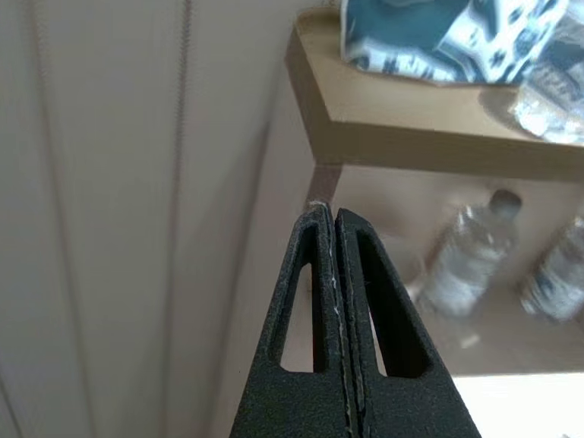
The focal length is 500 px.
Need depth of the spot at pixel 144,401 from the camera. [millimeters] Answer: It's roughly 810 mm from the lens.
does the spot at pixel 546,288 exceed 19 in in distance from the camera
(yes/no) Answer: Yes.
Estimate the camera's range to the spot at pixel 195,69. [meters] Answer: Depth: 0.445 m.
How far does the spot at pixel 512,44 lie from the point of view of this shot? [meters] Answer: That's 0.382 m.
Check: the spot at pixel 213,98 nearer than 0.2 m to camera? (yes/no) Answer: No.
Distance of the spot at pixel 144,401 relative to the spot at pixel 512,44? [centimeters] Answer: Around 73.6 cm.
